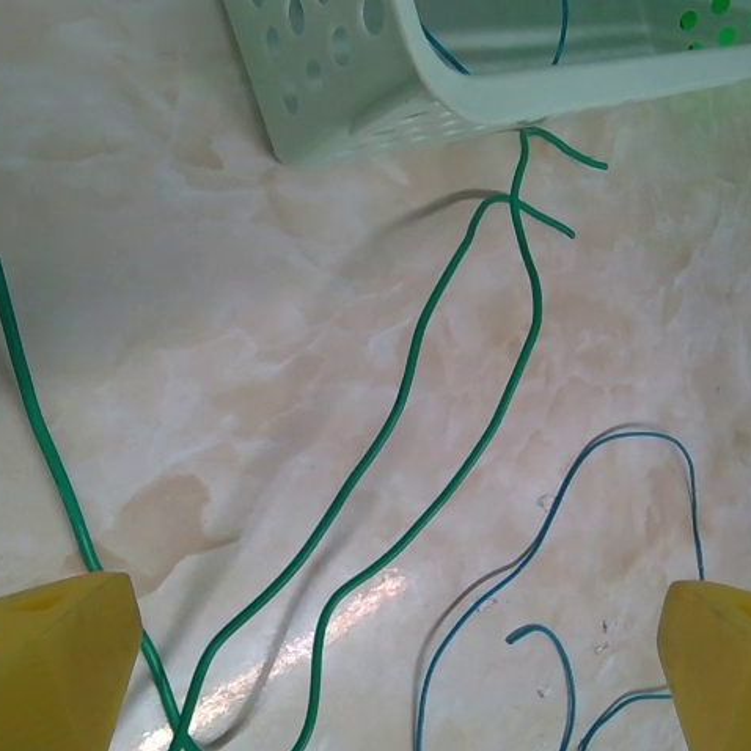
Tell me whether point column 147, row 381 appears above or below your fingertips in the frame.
above

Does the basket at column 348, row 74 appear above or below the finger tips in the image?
above

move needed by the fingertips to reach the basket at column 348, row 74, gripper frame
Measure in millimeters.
13 millimeters left / 73 millimeters up / 94 millimeters forward

